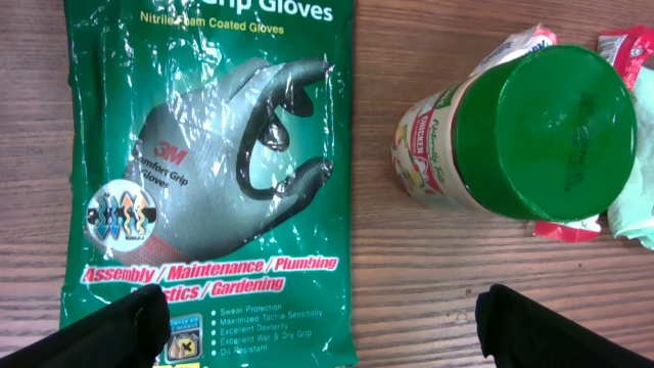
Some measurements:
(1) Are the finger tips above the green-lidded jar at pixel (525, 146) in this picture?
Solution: No.
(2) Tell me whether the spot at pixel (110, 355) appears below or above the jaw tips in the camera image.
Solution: The spot at pixel (110, 355) appears below the jaw tips in the camera image.
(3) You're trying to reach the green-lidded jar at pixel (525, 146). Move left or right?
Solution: Pretty sure it's right.
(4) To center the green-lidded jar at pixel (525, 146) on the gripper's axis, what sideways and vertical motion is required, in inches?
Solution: To line the gripper up with the green-lidded jar at pixel (525, 146) in its own frame, it should move 2.8 inches to the right and 1.3 inches up.
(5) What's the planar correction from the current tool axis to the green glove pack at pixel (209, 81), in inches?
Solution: Shift 2.2 inches to the left and 1.9 inches up.
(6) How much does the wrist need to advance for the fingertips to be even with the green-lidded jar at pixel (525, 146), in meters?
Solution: Roughly 0.041 meters ahead of the tips.
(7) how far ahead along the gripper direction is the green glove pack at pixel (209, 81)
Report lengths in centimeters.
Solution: Roughly 9.0 centimeters ahead of the tips.
